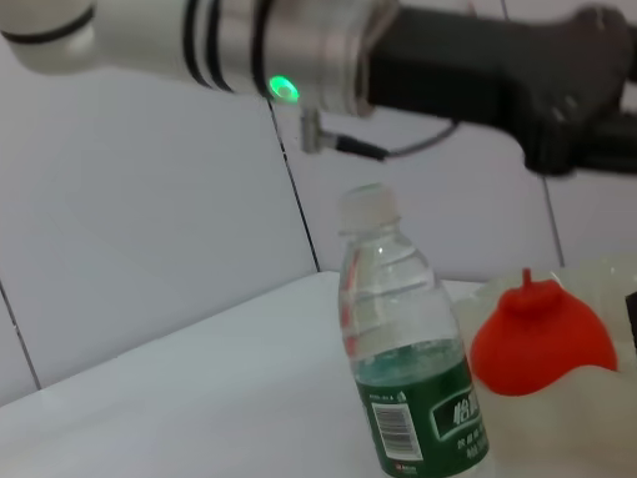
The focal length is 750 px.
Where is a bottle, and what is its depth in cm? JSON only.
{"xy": [414, 382], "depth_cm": 37.8}
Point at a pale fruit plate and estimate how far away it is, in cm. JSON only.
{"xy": [568, 413], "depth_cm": 40.3}
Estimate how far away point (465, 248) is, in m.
0.785
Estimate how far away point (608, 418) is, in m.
0.400
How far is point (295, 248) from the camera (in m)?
1.012
